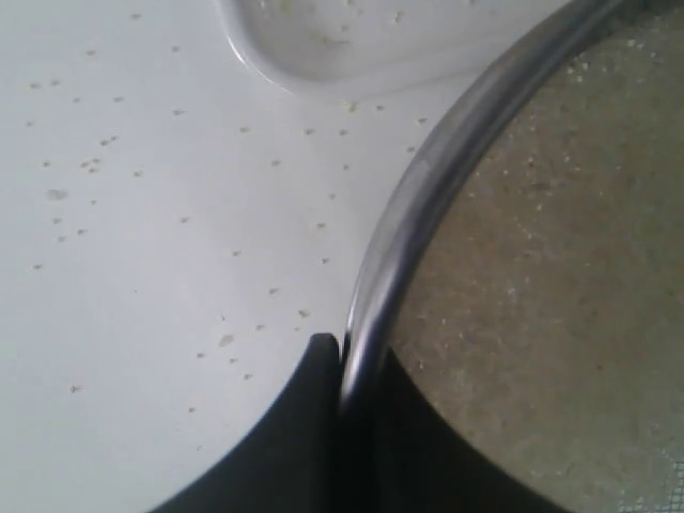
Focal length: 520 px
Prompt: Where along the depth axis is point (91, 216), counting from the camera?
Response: 17 cm

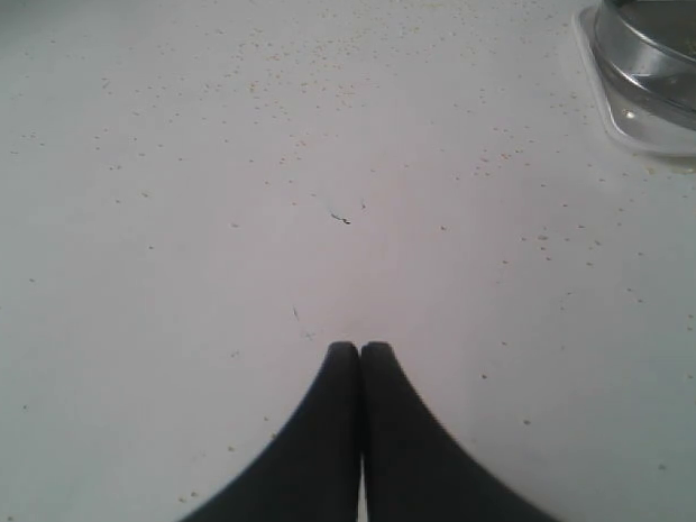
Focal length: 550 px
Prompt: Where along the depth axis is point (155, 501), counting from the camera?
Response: 23 cm

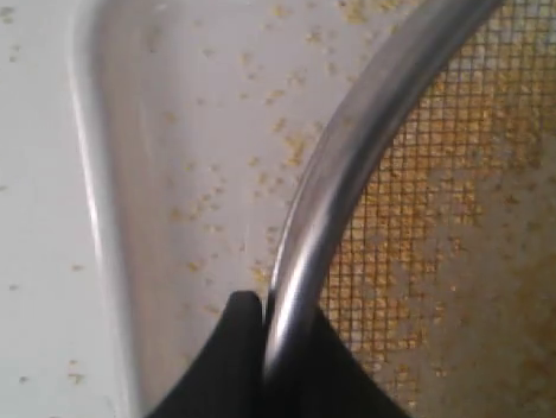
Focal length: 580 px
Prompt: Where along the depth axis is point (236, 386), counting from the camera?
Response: 8 cm

